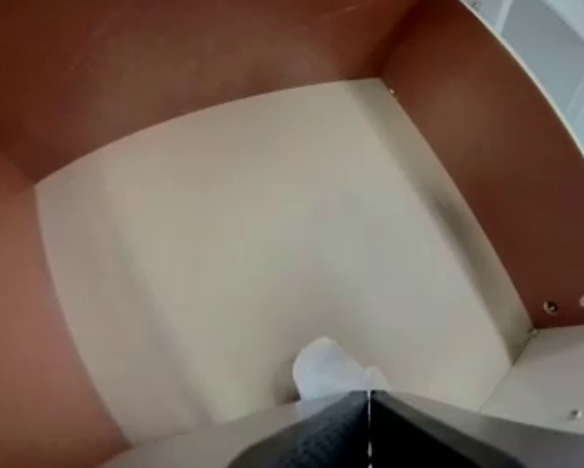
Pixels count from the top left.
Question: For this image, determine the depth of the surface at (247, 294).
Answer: 5.3 inches

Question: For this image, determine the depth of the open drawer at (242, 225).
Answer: 5.8 inches

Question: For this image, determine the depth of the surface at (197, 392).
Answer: 4.6 inches

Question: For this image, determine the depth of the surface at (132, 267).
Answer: 5.3 inches

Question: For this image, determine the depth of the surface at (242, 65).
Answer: 6.3 inches

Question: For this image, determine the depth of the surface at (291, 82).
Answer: 7.4 inches

